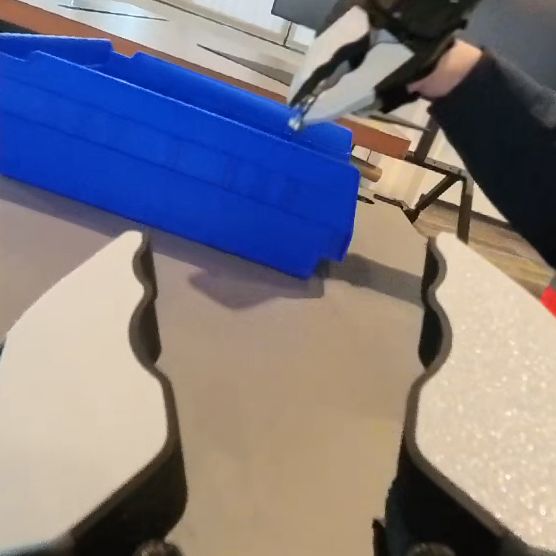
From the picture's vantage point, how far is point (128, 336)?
0.09 metres

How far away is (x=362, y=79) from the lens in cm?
38.8

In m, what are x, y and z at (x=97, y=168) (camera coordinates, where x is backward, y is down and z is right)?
(-0.412, -0.086, -0.140)

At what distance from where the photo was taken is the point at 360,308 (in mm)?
425

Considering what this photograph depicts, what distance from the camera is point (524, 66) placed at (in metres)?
2.72

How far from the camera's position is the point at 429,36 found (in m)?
0.38

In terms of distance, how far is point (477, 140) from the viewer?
1.513 ft

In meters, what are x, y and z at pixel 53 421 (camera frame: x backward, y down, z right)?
(-0.077, 0.020, -0.032)

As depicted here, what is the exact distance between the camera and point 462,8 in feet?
1.26

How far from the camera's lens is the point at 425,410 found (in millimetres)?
78

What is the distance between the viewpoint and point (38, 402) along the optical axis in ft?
0.26
